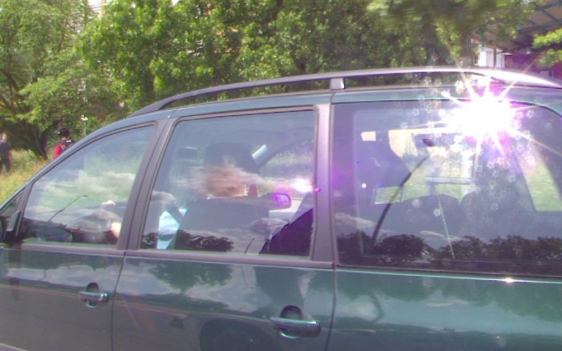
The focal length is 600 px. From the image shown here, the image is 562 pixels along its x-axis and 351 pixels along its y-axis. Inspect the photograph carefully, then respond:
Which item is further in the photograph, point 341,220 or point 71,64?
point 71,64

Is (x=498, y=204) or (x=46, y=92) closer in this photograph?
(x=498, y=204)

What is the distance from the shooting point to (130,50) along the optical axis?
52.8 ft

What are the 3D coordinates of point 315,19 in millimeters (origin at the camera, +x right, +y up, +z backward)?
(990, 4174, -16673)

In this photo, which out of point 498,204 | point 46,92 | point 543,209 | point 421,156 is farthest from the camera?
point 46,92

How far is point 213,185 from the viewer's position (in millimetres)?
2870

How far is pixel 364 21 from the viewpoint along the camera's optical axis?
54.0 feet

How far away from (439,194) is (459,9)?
3392 millimetres

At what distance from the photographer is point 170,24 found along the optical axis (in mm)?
17516

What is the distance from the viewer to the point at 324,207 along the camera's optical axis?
10.0ft

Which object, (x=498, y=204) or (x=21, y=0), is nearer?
(x=498, y=204)

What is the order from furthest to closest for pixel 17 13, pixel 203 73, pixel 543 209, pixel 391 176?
pixel 17 13 → pixel 203 73 → pixel 543 209 → pixel 391 176

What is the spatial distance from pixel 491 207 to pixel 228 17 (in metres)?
18.7

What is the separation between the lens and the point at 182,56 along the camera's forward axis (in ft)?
52.4

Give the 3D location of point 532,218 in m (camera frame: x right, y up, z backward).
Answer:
(1.22, -0.21, -2.78)

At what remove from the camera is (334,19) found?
55.1 feet

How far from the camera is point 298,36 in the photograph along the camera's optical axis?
1807 centimetres

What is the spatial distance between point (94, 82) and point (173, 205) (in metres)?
25.2

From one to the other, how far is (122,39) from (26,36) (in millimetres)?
11947

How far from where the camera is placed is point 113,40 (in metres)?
16.3

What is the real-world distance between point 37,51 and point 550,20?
34715 mm

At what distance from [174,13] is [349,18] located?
460 centimetres

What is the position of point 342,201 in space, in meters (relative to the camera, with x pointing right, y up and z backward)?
(0.31, -0.13, -3.01)
